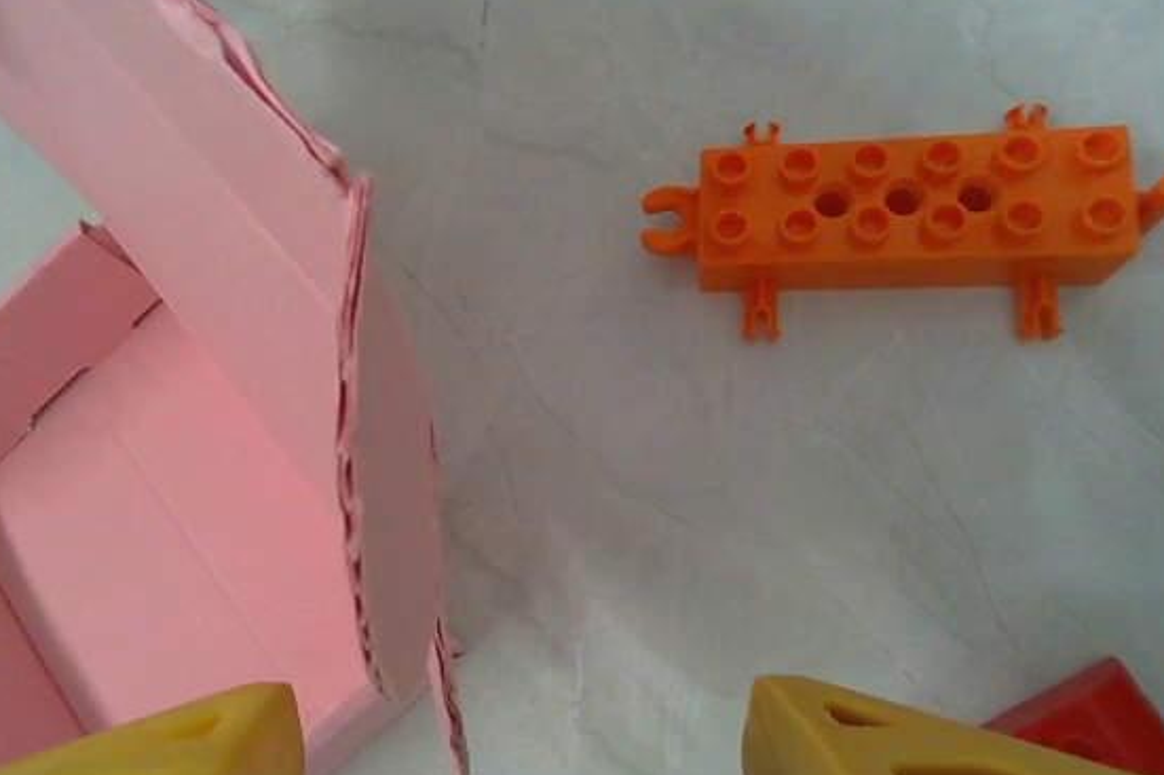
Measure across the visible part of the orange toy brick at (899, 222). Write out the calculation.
True size ≈ 10.9 cm
Endpoints: (679, 222), (1156, 222)
Size in the image = 1156 - 679 = 477 px
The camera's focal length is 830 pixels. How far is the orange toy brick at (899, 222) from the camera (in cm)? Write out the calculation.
Distance from the camera = focal length · true size / size in the image = 830 · 10.9 / 477 = 19.0 cm
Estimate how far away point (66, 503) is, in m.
0.26
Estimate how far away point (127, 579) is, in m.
0.24
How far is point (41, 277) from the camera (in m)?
0.23
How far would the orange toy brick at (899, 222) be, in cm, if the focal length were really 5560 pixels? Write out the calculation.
Distance from the camera = focal length · true size / size in the image = 5560 · 10.9 / 477 = 127.1 cm
